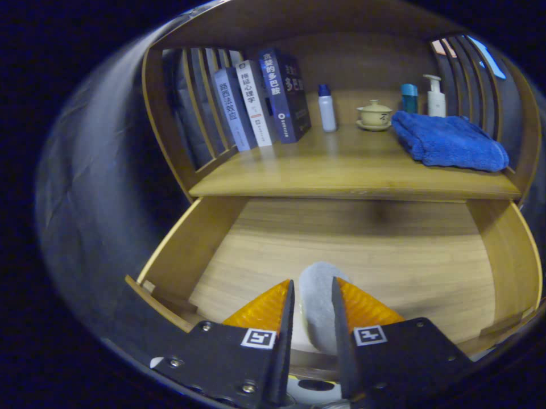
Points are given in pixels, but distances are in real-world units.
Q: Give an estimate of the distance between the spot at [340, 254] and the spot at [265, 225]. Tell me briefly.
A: Close to 6.4 inches.
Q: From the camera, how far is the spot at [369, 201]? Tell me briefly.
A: Estimated at 13.5 inches.
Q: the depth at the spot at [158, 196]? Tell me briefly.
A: Roughly 23.8 inches.
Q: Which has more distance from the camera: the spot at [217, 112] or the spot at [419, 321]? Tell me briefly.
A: The spot at [217, 112] is further away.
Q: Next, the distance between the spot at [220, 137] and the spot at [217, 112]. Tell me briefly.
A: Around 2.7 inches, point to point.
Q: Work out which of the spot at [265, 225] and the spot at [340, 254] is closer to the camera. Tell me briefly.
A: The spot at [340, 254] is the nearer one.
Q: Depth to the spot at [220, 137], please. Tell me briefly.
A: About 14.9 inches from the camera.
